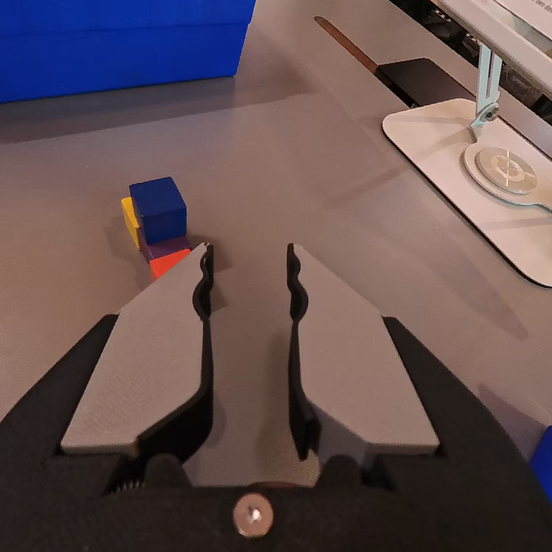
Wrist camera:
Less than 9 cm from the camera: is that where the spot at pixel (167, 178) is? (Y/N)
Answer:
N
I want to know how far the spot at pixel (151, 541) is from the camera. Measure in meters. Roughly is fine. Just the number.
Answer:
0.05
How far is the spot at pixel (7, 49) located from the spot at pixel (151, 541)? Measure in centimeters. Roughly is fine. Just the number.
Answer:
32
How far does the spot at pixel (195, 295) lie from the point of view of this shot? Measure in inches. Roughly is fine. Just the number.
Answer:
4
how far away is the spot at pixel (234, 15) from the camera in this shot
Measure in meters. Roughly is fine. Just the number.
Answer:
0.30
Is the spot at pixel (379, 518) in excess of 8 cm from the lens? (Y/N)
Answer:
N
